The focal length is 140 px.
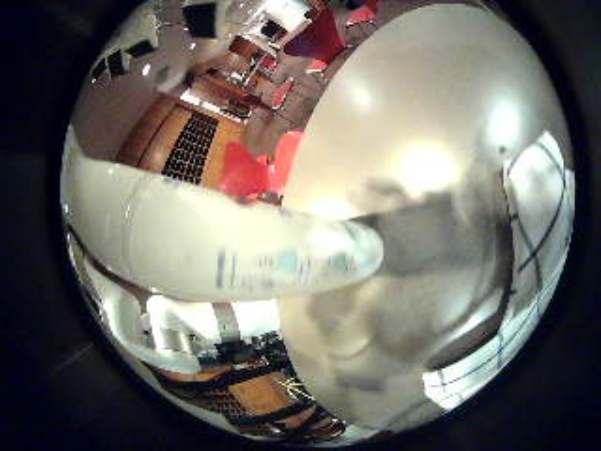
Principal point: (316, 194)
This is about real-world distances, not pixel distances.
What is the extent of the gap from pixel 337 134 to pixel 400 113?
0.089 meters

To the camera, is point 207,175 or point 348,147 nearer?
point 348,147

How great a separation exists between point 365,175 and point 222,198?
0.135 metres

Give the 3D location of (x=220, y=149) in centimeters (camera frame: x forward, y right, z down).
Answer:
(298.0, -243.6, -98.2)

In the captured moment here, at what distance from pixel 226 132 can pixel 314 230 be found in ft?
14.402

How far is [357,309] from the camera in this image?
4.64 inches

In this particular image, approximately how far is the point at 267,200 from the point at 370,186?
167.2cm

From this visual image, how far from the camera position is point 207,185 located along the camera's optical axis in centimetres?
245.9

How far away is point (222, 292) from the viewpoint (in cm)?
4.0

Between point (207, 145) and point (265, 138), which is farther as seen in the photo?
point (207, 145)

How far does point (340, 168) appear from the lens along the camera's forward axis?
0.176 metres

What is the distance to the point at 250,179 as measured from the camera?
96.6 cm

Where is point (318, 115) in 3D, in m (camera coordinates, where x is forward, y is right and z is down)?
(0.234, -0.002, -0.130)

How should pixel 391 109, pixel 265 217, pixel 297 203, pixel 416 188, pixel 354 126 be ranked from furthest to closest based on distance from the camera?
pixel 297 203
pixel 354 126
pixel 391 109
pixel 416 188
pixel 265 217

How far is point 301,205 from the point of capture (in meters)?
0.213

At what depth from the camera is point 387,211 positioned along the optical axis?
0.412 ft

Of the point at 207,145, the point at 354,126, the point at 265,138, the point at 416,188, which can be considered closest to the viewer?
the point at 416,188

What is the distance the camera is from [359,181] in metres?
0.155

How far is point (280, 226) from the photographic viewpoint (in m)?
0.063

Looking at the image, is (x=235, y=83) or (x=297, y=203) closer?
(x=297, y=203)

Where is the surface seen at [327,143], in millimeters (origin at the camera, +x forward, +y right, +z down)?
(201, 12, -66)

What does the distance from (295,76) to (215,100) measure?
3044 mm
